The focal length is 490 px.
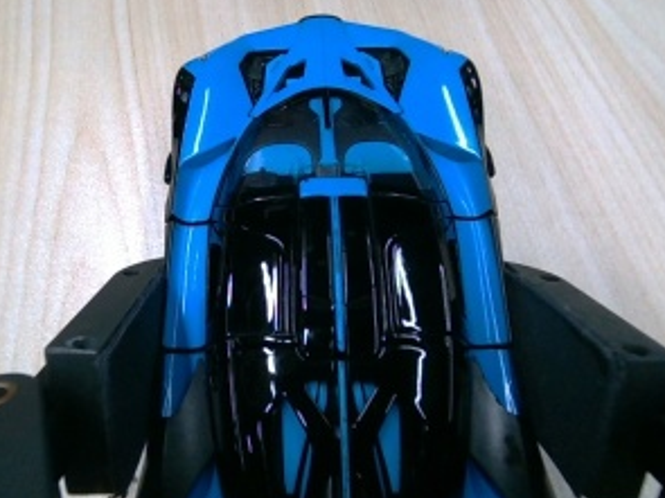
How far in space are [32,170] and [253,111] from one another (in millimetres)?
73

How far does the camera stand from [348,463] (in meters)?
0.068

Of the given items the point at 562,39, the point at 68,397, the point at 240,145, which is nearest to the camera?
the point at 68,397

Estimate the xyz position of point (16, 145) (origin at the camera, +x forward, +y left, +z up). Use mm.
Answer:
(125, 86, 28)

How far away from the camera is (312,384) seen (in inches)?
2.75

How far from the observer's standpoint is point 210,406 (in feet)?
0.233

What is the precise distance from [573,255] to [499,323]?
0.050m

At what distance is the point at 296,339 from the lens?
71mm

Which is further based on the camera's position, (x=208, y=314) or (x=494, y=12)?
(x=494, y=12)

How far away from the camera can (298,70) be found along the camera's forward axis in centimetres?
9.1

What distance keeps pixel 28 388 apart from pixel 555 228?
0.113 metres

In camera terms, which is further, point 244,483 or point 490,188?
point 490,188

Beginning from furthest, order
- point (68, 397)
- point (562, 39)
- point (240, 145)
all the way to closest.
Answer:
point (562, 39), point (240, 145), point (68, 397)

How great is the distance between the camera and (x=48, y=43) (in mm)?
139

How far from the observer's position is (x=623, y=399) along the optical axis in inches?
2.51

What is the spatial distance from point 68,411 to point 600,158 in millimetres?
130

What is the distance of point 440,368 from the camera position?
0.240ft

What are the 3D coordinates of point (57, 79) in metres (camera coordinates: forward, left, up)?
(0.134, 0.079, 0.049)

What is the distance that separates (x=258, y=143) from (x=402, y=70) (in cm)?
3.0

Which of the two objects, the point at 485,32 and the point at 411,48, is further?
the point at 485,32

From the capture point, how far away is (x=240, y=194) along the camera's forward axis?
0.082m

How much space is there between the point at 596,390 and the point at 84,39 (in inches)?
6.07

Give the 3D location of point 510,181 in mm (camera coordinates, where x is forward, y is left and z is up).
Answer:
(126, -44, 17)
